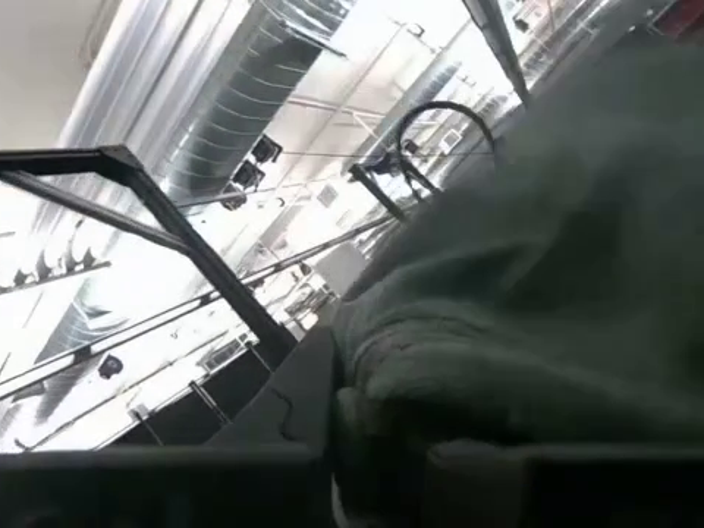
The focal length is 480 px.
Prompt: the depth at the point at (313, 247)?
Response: I'd say 3.986 m.

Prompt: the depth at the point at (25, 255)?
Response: I'd say 2.111 m.

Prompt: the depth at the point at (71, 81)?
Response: I'd say 1.777 m.

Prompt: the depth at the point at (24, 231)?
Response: I'd say 2.050 m.

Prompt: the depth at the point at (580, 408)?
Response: I'd say 0.075 m.

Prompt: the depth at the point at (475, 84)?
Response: I'd say 3.599 m.

